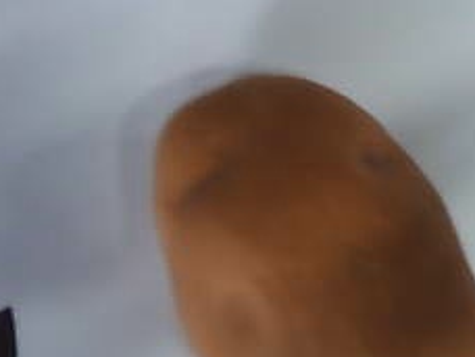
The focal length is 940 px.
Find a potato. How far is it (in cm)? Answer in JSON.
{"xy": [326, 284], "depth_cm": 16.5}
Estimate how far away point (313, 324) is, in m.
0.16
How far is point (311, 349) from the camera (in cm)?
16.3
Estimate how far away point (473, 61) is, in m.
0.24
